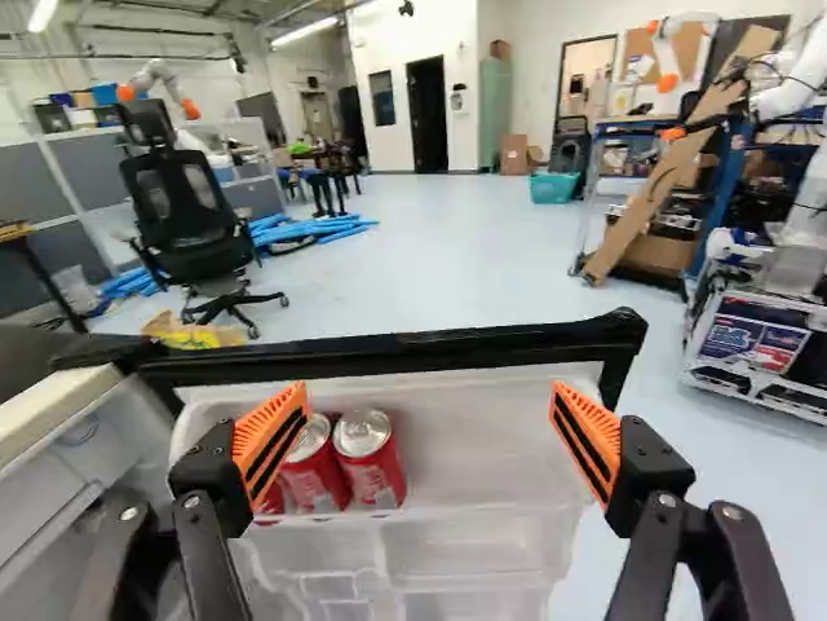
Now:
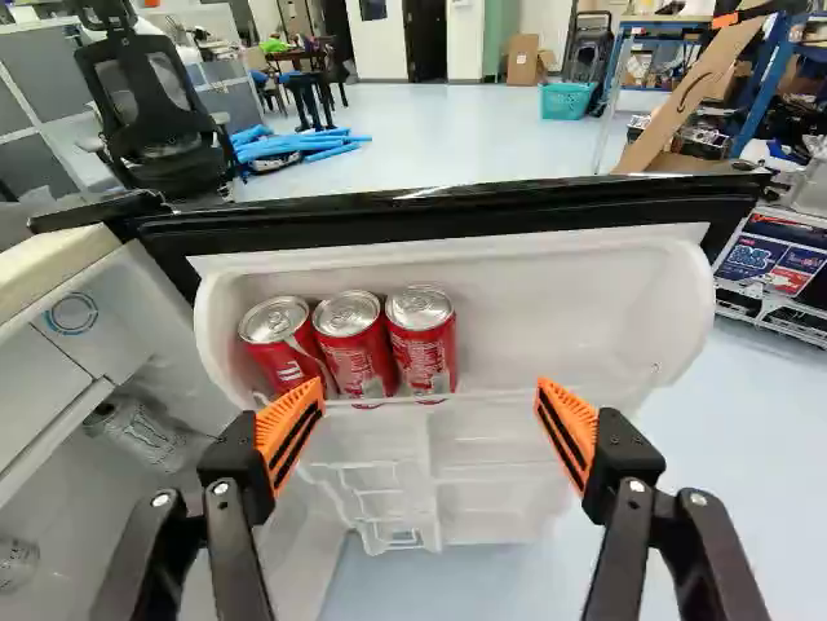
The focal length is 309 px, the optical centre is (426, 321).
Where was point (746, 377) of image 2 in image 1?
[747, 458]
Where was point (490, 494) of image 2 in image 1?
[466, 603]
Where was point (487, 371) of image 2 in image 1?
[436, 482]
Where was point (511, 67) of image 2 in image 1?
[503, 161]
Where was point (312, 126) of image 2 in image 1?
[326, 212]
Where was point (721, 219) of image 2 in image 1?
[612, 359]
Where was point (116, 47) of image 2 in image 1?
[157, 160]
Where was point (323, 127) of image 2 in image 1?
[336, 213]
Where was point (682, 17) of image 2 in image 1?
[652, 116]
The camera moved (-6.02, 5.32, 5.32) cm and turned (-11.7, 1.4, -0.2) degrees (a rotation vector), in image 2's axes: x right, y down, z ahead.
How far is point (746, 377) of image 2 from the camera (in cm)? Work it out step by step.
In image 1: (747, 458)
Lens distortion: too large to triangulate
Depth: about 101.6 cm
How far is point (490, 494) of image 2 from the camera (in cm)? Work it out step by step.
In image 1: (466, 603)
Lens distortion: small
Corrected for the turn = (466, 603) rotated by (11.7, -1.4, 0.2) degrees = (452, 504)
Disparity in x = 452 - 490 = -38 px
Pixels from centre = 452 - 426 = 26 px
Depth = (focal length * move right - pixels from centre * move ahead) / disparity = (309 * (-6.02) - 26 * 5.32) / (-38) = (-1860.18 - 138.32) / (-38) = -1998.5 / (-38) = 52.6 cm
